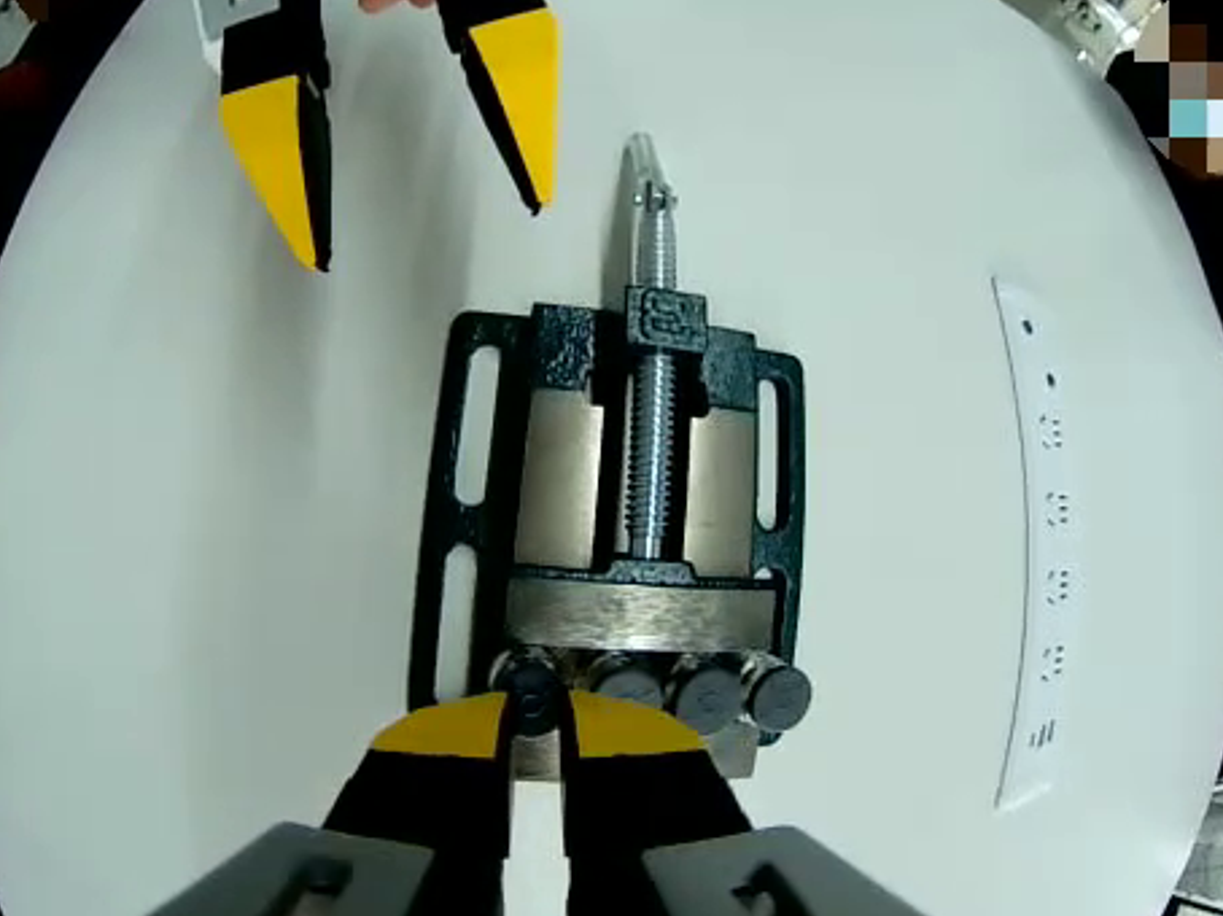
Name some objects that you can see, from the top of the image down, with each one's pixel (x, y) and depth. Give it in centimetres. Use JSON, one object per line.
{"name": "black cylindrical knob", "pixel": [620, 674], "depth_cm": 13.0}
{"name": "black cylindrical knob", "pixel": [534, 685], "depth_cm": 12.6}
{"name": "black cylindrical knob", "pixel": [704, 693], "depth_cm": 12.9}
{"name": "black cylindrical knob", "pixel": [777, 696], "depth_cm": 13.0}

